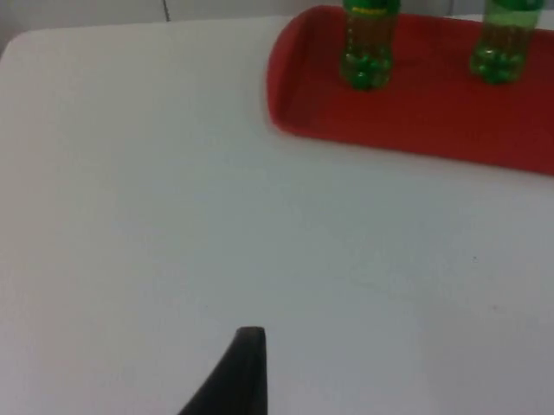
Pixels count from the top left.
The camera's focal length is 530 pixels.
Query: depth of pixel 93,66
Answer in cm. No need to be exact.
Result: The camera is 67 centimeters from pixel 93,66.
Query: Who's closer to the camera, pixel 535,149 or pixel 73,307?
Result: It's pixel 73,307.
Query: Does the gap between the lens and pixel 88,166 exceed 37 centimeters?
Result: yes
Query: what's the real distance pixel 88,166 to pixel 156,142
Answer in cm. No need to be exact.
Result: 7 centimeters
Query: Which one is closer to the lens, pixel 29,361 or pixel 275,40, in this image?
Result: Closer: pixel 29,361
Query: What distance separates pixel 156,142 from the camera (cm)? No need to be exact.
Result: Somewhere near 57 centimeters.
